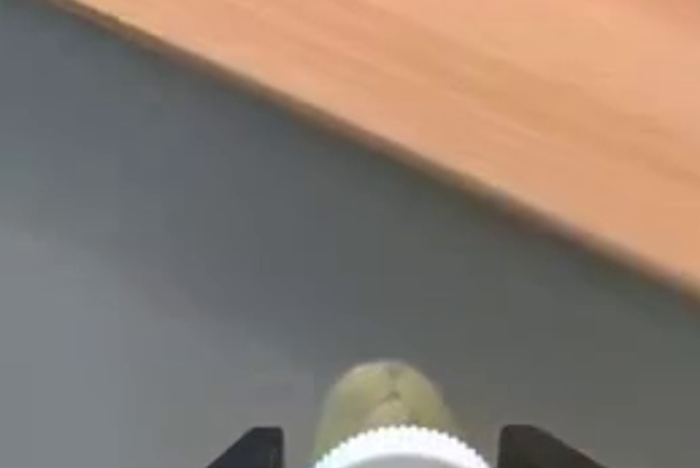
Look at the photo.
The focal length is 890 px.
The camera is 20 centimeters above the table.
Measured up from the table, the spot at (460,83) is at 0 centimeters.
